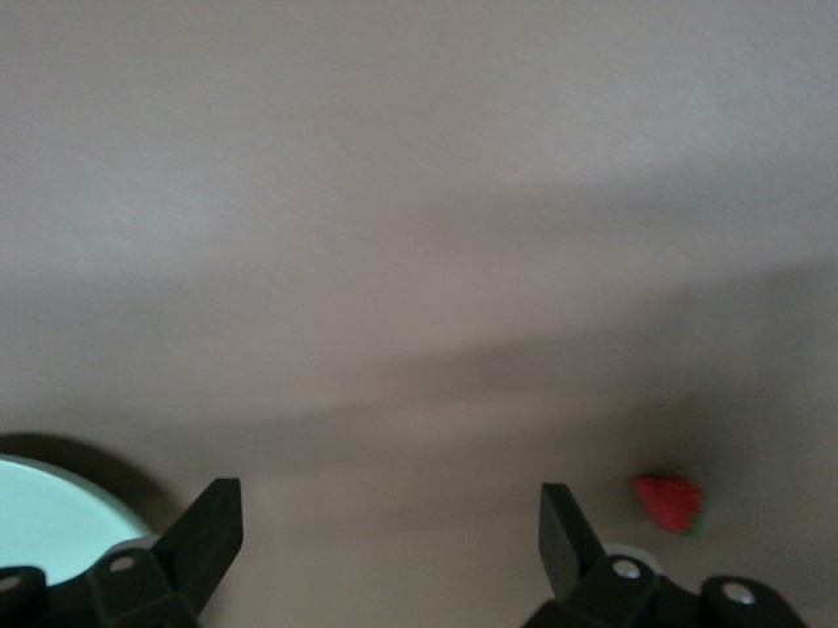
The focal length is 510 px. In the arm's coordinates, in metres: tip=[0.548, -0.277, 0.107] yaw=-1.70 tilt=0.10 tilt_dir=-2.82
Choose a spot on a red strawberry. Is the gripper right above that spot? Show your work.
Red strawberry: at (671, 497)
Where the gripper would land: (394, 397)
Error right in the image ≈ 0.148 m
Error up in the image ≈ -0.056 m
Image right, in the arm's axes = (cos(yaw), sin(yaw)) = (cos(-1.70), sin(-1.70)) = (-0.129, -0.992)
Image up, in the arm's axes = (-sin(yaw), cos(yaw)) = (0.992, -0.129)
Move = error right × image right + error up × image up = 0.148 × (-0.129, -0.992) + (-0.056) × (0.992, -0.129) = (-0.075, -0.140) m
New position = tip + move = (0.548, -0.277) + (-0.075, -0.140) = (0.473, -0.417) m
Length of the move = √((-0.075)² + (-0.140)²) = 0.159 m
Lined up (within 0.02 m)? 0.159 ≥ 0.02, so no
